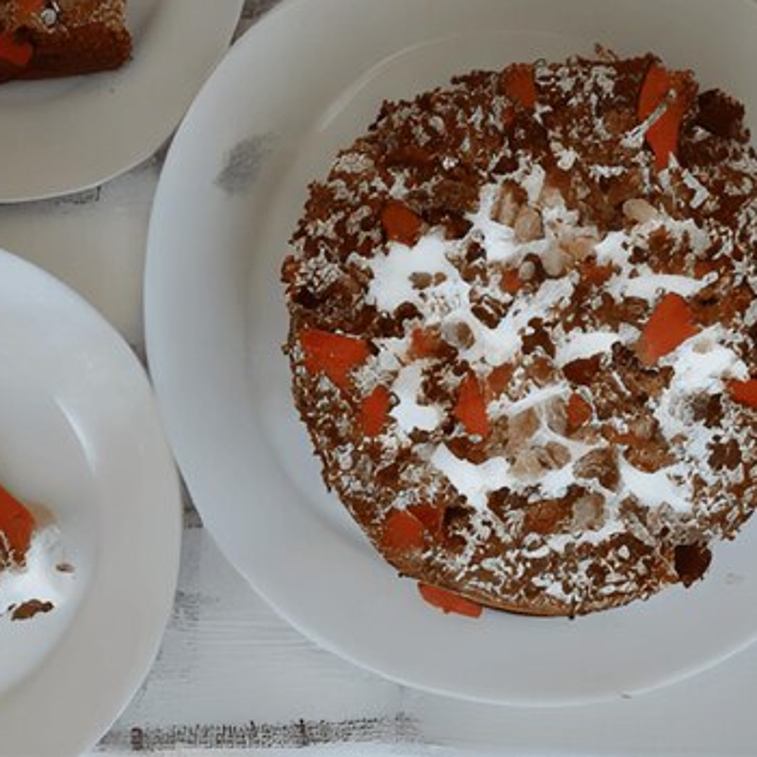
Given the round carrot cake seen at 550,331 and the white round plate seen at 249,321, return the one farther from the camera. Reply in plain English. Between the round carrot cake seen at 550,331 and the white round plate seen at 249,321, the one lying at greater depth is the white round plate.
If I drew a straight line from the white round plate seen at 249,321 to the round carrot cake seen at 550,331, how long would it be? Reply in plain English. The round carrot cake seen at 550,331 lies at a distance from the white round plate seen at 249,321 of about 0.13m.
